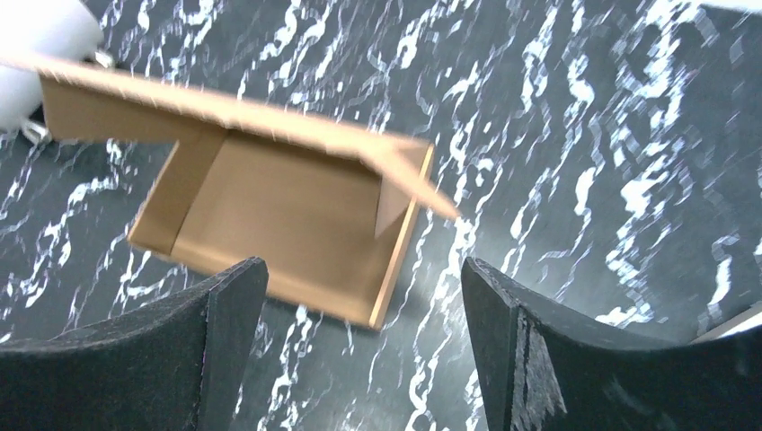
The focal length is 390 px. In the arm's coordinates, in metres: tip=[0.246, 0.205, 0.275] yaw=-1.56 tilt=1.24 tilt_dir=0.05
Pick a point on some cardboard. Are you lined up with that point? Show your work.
Cardboard: at (295, 189)
Going straight down, the gripper lands at: (402, 329)
Offset right in the image ~ -0.118 m
Offset up in the image ~ 0.157 m
Image right, in the arm's axes = (cos(yaw), sin(yaw)) = (cos(-1.56), sin(-1.56)) = (0.011, -1.000)
Image up, in the arm's axes = (-sin(yaw), cos(yaw)) = (1.000, 0.011)
Move = offset right * image right + offset up * image up = -0.118 * (0.011, -1.000) + 0.157 * (1.000, 0.011) = (0.156, 0.120) m
New position = tip + move = (0.246, 0.205) + (0.156, 0.120) = (0.402, 0.325) m
Distance to move = sqrt(0.156**2 + 0.120**2) = 0.197 m
Lined up (within 0.02 m)? 0.197 >= 0.02, so no
